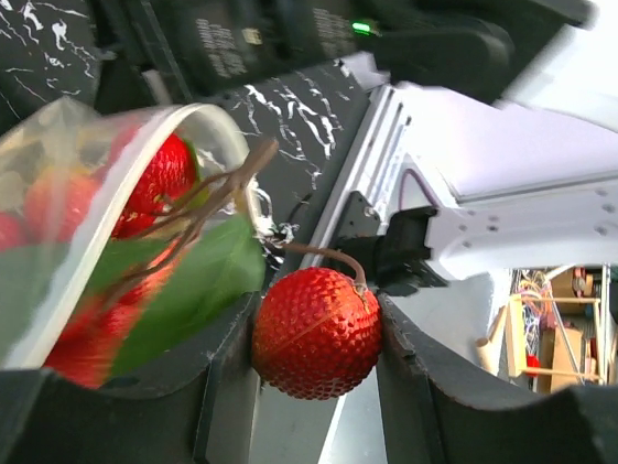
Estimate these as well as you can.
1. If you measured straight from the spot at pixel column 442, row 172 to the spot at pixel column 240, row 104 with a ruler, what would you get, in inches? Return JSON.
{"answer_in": 18.0}
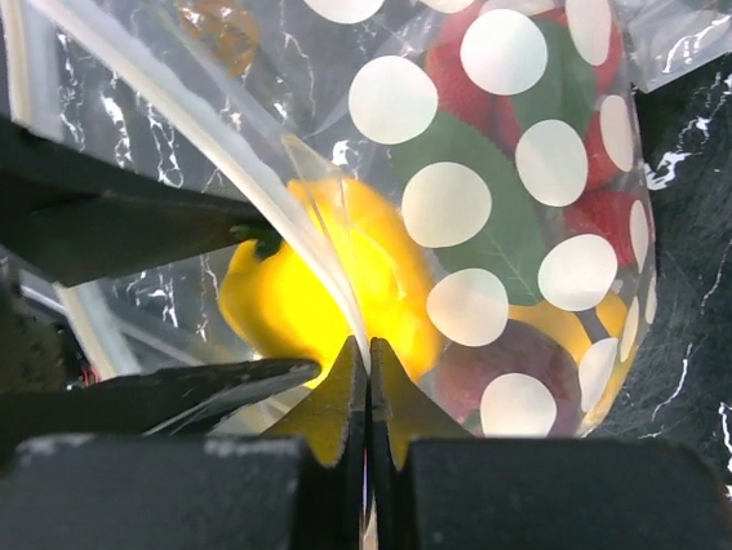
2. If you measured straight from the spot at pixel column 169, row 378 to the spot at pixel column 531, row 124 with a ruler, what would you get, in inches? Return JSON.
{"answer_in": 5.4}
